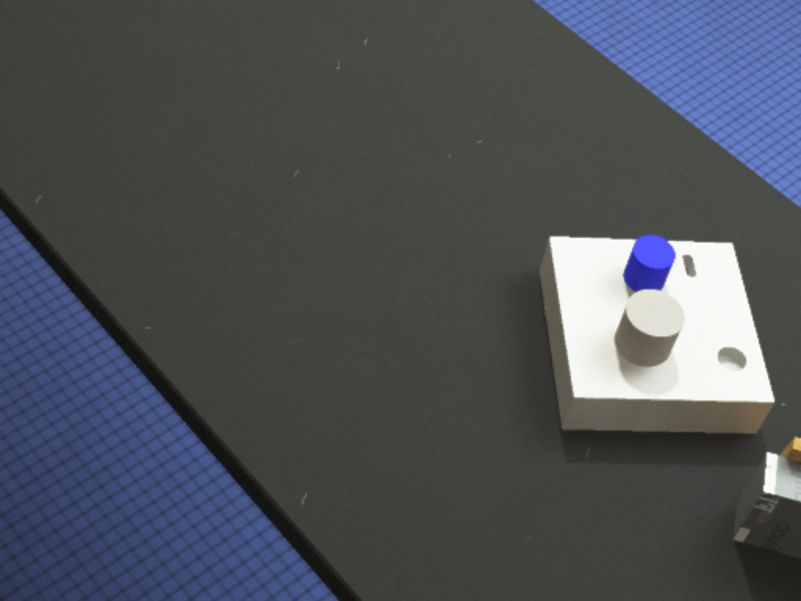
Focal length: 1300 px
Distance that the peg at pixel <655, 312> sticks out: 0.036 m
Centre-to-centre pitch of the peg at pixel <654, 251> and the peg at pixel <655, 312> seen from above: 0.062 m
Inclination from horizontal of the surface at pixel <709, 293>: 0 degrees
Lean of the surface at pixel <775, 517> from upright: 0 degrees
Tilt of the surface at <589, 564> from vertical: 90 degrees
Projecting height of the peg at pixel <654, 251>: 0.031 m
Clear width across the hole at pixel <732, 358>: 0.022 m
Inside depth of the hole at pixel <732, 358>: 0.011 m
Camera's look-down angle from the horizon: 51 degrees
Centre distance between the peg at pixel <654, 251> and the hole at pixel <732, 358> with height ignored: 0.090 m
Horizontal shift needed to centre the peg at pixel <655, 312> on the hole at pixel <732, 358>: 0.065 m
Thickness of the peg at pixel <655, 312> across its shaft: 0.042 m
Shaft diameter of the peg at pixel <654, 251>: 0.032 m
